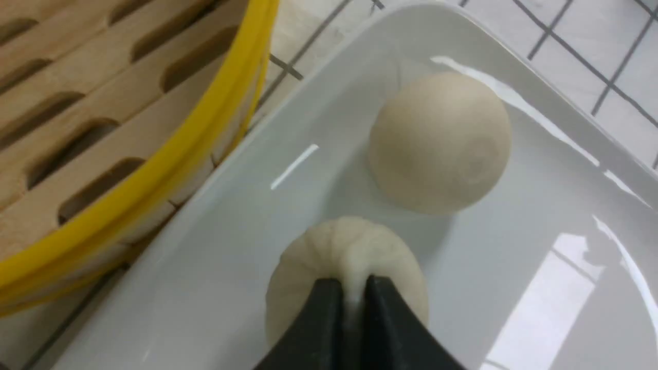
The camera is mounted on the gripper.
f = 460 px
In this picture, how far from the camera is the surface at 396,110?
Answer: 16.3 centimeters.
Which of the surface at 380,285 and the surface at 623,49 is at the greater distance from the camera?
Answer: The surface at 623,49.
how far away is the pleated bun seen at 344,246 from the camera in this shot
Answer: 11.5 centimeters.
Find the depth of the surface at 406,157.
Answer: 15.5 centimeters.
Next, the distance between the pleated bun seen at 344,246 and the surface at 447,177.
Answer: 5.1 centimeters.
